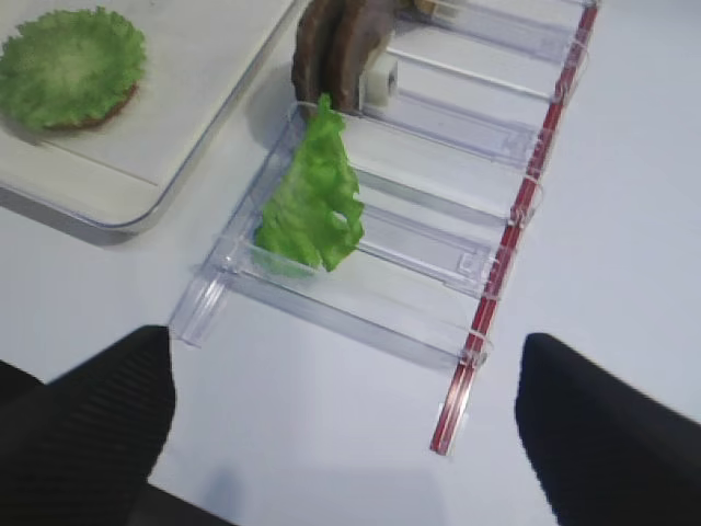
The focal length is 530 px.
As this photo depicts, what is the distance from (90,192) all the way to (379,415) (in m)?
0.253

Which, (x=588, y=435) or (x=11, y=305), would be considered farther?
(x=11, y=305)

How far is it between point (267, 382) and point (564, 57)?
340 millimetres

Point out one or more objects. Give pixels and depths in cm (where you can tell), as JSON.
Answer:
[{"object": "bare white table", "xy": [330, 439], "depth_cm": 31.0}, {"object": "clear bins", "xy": [438, 235]}, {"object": "meat patties", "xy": [341, 49], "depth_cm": 32.9}]

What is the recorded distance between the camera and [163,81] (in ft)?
1.386

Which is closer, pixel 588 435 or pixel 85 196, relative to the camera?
pixel 588 435

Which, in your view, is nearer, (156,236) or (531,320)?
(531,320)

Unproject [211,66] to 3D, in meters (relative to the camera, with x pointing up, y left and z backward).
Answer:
(0.144, 0.113, -0.429)

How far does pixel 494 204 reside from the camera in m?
0.377

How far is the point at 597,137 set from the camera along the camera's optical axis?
400mm

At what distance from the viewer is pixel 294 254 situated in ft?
1.087

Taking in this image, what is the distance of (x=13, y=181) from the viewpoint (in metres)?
0.387

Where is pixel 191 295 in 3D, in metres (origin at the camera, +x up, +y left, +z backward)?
(-0.032, 0.106, -0.350)

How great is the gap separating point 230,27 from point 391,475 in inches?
14.28

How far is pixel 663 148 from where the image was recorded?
39.5cm

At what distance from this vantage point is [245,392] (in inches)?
12.71

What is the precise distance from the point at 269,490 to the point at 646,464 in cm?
26.4

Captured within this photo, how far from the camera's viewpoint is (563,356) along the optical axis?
0.344 feet
